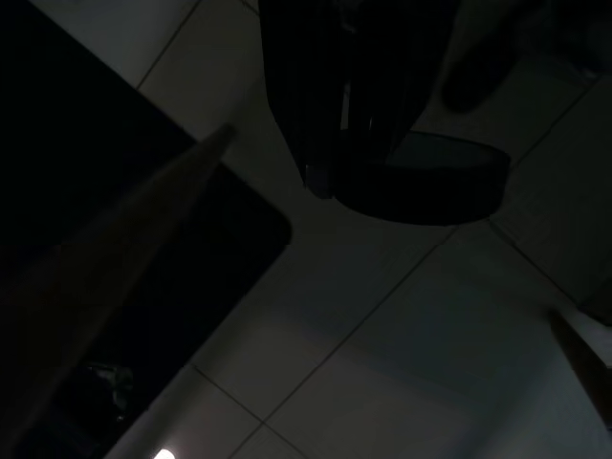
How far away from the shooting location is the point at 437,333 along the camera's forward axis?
711 millimetres

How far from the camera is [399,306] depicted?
2.318ft

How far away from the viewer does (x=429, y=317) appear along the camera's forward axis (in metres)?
0.706

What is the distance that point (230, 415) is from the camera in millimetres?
789

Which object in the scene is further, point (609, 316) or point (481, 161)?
point (609, 316)

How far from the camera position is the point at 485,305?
0.689 m

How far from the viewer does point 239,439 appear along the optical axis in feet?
2.617

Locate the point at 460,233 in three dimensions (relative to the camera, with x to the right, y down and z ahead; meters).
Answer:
(0.274, -0.004, 0.667)

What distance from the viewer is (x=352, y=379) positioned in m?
0.759

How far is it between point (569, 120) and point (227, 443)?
2.913 ft

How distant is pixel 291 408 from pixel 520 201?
1.927 ft

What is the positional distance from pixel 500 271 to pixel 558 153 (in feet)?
0.716

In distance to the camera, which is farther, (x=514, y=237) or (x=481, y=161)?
(x=514, y=237)

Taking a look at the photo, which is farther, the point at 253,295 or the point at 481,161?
the point at 253,295

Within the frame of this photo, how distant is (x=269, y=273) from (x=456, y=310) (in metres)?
0.352

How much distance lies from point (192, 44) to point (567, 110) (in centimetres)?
62.4

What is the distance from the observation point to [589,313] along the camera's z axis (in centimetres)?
66.0

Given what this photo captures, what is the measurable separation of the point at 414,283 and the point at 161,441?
634mm

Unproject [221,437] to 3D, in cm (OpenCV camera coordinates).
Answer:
(-17.7, 42.8, 80.2)

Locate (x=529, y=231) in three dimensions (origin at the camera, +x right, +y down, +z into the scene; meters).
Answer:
(0.389, -0.007, 0.655)

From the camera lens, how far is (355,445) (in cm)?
78.1
